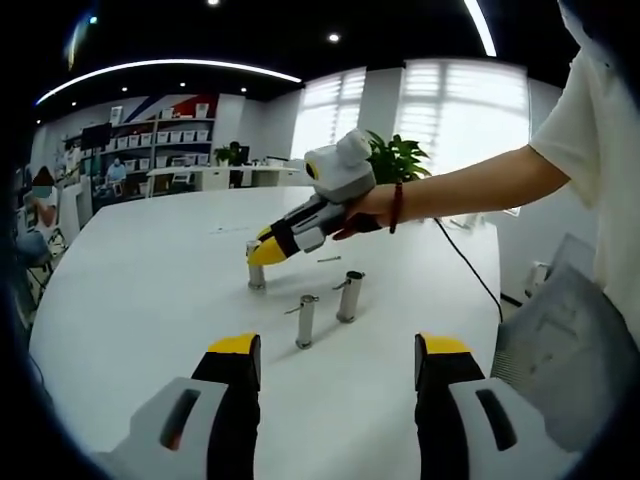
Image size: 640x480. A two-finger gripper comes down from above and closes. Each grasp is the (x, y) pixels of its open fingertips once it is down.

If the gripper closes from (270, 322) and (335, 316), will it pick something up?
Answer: Yes

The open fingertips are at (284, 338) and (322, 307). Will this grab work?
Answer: Yes

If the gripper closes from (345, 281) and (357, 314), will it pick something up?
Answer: Yes

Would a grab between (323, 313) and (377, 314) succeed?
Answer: No

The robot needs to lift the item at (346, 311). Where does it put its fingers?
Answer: [[331, 290], [368, 304]]

